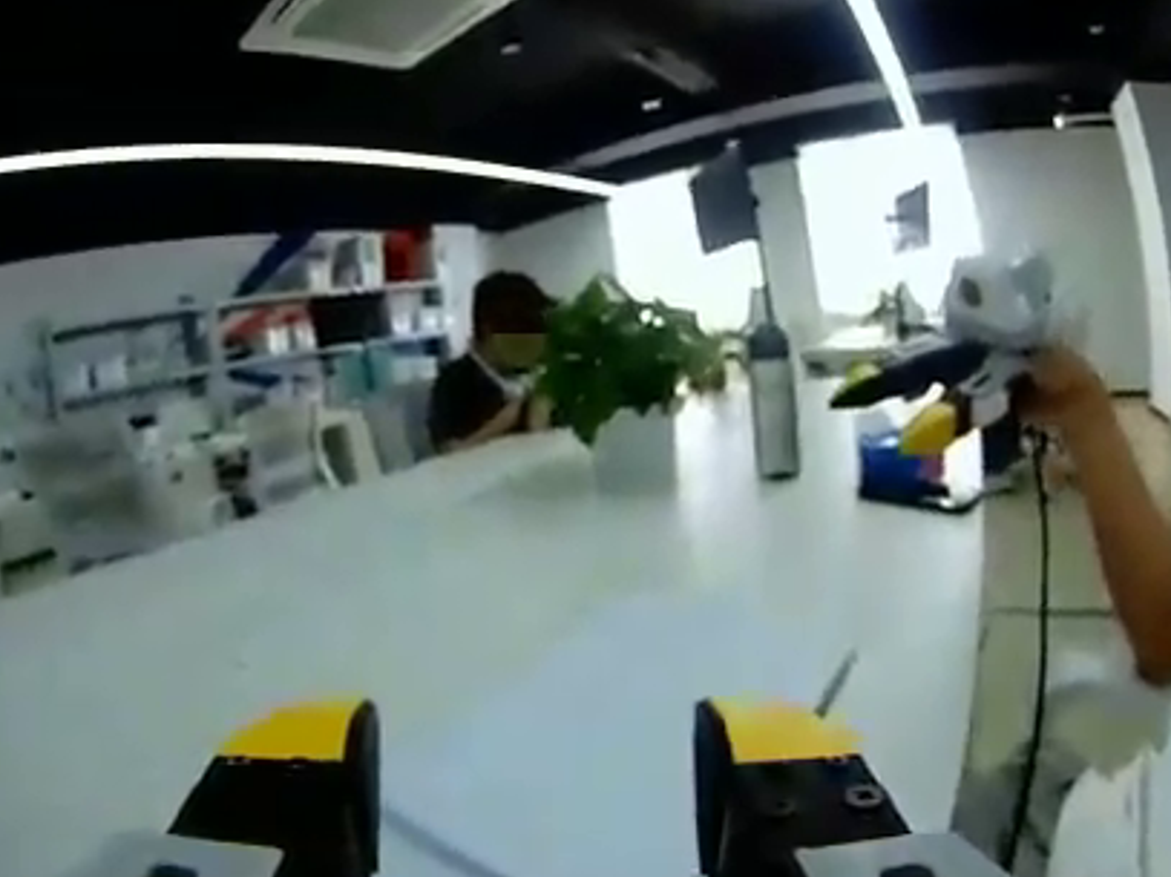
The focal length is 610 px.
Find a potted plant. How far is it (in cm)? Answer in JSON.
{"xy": [625, 352], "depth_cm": 91.5}
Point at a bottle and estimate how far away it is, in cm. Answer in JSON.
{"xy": [772, 357], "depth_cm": 85.7}
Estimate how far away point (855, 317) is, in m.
4.697
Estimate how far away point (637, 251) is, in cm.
598.9
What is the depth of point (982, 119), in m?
3.674
